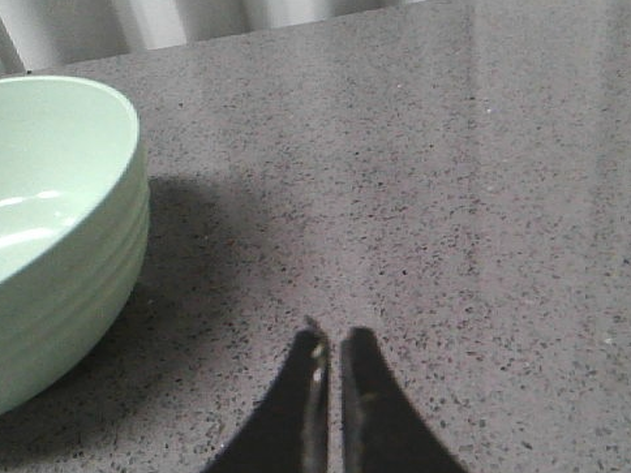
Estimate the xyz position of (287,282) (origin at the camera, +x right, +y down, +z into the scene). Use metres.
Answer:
(-0.014, 0.023, 0.328)

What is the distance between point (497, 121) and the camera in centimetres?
41.0

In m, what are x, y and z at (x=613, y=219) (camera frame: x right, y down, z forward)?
(0.151, -0.009, 0.322)

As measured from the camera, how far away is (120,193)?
0.249m

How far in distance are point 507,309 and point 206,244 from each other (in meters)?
0.169

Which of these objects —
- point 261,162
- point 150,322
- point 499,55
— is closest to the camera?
point 150,322

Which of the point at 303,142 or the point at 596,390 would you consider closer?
the point at 596,390

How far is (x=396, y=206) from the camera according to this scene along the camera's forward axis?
14.19 inches

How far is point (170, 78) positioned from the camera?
21.79 inches

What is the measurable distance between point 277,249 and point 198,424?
109 mm

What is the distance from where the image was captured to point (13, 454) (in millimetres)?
276

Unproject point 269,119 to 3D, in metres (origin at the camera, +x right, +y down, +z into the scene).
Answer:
(-0.034, -0.087, 0.467)

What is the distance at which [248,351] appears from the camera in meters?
0.297

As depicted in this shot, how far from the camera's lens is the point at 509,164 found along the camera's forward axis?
37.2cm

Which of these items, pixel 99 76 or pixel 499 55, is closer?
pixel 499 55

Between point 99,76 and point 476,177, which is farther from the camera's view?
point 99,76

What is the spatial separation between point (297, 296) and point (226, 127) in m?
0.195

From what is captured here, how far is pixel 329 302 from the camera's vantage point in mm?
312

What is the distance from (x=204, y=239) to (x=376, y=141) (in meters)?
0.132

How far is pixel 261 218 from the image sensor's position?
1.228 feet

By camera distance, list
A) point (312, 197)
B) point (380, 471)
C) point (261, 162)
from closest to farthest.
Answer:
1. point (380, 471)
2. point (312, 197)
3. point (261, 162)

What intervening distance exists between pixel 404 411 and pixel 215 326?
9.27 inches

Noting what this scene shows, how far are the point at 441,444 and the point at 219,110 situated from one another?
1.441ft
